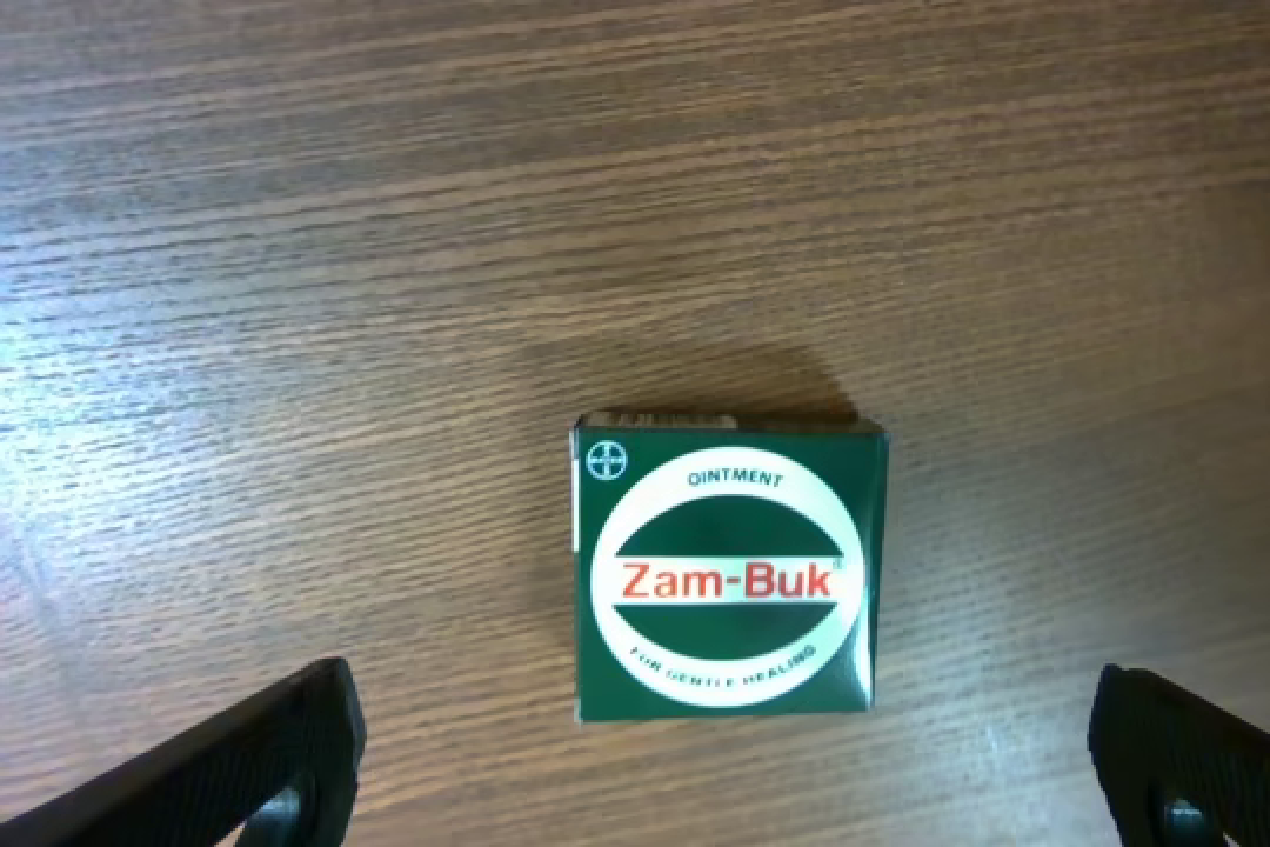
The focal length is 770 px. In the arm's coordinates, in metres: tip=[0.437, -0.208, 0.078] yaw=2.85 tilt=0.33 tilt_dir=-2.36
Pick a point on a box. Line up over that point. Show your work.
Box: pixel (730, 507)
Spot straight below the gripper: (698, 548)
Error right in the picture: about 0.007 m
Error up in the picture: about 0.009 m
Picture right, in the arm's axes = (cos(yaw), sin(yaw)) = (cos(2.85), sin(2.85)) = (-0.958, 0.287)
Picture up, in the arm's axes = (-sin(yaw), cos(yaw)) = (-0.287, -0.958)
Move = error right * picture right + error up * picture up = 0.007 * (-0.958, 0.287) + 0.009 * (-0.287, -0.958) = (-0.009, -0.007) m
Goal = tip + move = (0.437, -0.208) + (-0.009, -0.007) = (0.428, -0.215) m
Length of the move = sqrt((-0.009)^2 + (-0.007)^2) = 0.011 m
Lined up to begin with (within 0.02 m)? 0.011 < 0.02, so yes
